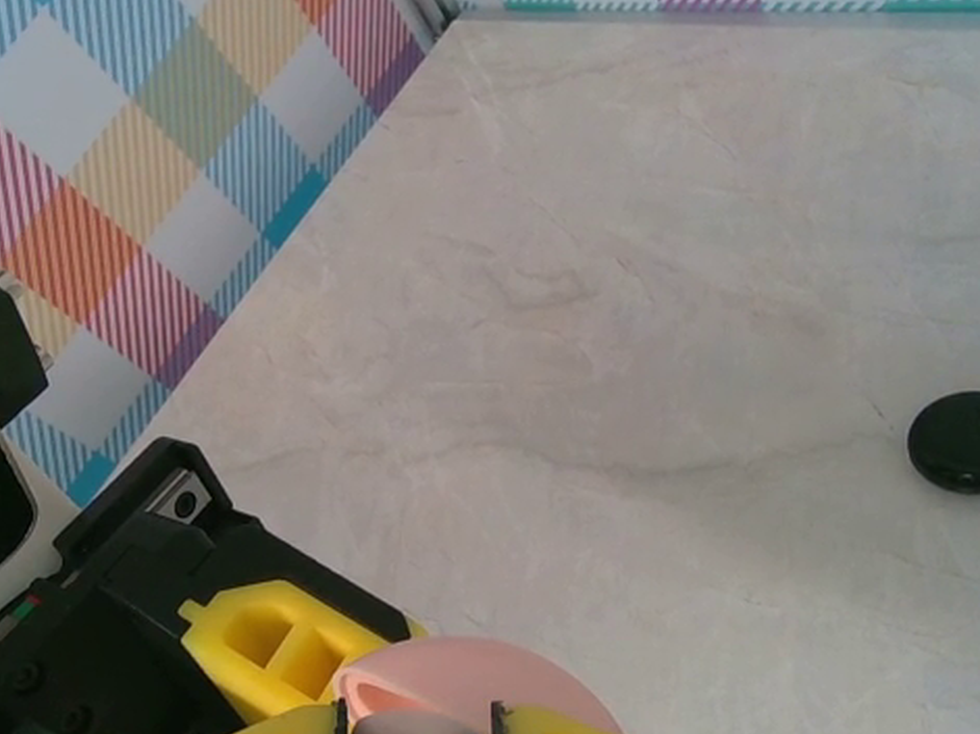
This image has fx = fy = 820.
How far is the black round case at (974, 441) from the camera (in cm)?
38.6
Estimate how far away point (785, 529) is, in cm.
40.2
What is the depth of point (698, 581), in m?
0.41
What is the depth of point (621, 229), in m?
0.55
